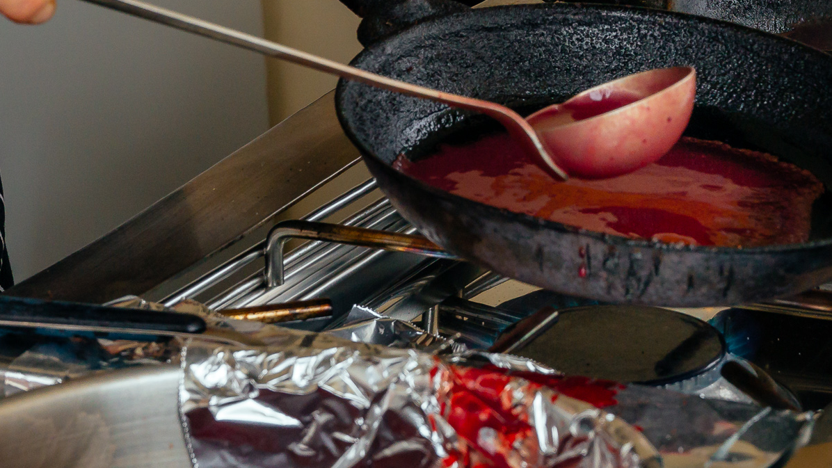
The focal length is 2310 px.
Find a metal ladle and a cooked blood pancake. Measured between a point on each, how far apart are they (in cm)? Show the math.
Metal ladle: at (563, 126), depth: about 88.1 cm
Cooked blood pancake: at (641, 196), depth: about 88.1 cm
Difference in the image plane: about 4.0 cm
Depth difference = 88.1 - 88.1 = 0.0 cm
Distance = sqrt(difference in the image plane^2 + depth difference^2) = sqrt(4.0^2 + 0.0^2) = 4.0 cm
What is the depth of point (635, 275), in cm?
77.3
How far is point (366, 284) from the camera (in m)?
0.929
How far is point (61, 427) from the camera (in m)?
0.767
